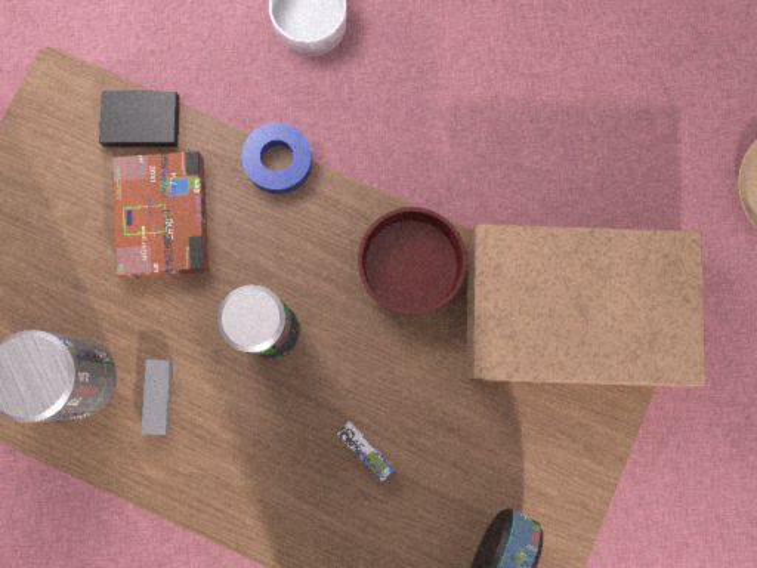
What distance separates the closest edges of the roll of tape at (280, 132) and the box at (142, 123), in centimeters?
6.7

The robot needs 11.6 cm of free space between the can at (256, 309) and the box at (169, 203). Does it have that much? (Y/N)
N

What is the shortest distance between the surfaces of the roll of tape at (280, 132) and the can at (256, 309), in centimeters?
10.7

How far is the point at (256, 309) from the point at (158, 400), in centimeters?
17.4

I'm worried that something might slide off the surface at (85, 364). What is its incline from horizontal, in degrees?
90

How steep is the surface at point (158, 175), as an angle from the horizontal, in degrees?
0

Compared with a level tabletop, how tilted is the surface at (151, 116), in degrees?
0

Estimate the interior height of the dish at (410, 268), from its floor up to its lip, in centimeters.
2.7

